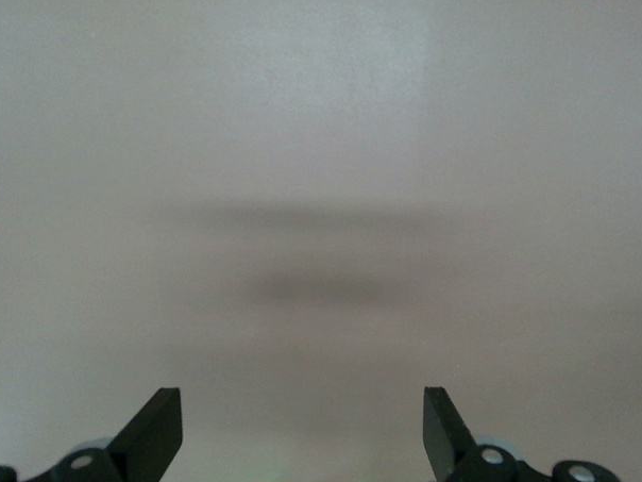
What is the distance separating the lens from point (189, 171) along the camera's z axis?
509 millimetres

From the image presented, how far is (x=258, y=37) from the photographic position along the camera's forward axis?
1.529 ft

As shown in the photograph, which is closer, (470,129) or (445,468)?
(445,468)

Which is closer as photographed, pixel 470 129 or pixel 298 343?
pixel 470 129

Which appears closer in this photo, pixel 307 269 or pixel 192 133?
pixel 192 133

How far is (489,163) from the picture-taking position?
494 millimetres

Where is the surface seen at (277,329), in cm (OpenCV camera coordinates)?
(-5.8, 12.0, 56.3)

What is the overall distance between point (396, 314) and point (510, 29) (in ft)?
1.205

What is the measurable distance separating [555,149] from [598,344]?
0.916 feet

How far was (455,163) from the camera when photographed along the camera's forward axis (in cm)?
49.6

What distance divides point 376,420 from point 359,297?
0.648 feet

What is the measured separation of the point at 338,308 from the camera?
1.811 ft

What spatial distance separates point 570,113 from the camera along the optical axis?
47.5 centimetres

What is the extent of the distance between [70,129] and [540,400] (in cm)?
72.2

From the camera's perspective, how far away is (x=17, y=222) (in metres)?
0.534

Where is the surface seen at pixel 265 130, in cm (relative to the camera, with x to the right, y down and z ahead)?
(-6.7, -13.2, 49.3)

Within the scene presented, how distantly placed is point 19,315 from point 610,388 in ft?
2.731

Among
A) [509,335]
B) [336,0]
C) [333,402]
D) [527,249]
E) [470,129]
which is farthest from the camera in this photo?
[333,402]

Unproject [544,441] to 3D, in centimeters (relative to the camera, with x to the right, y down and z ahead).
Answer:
(33.2, 29.7, 60.0)

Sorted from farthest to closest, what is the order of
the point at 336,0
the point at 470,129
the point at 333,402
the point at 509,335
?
the point at 333,402 → the point at 509,335 → the point at 470,129 → the point at 336,0

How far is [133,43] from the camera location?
47.2 cm

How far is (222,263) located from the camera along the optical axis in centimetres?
54.0

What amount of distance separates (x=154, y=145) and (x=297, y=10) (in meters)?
0.230
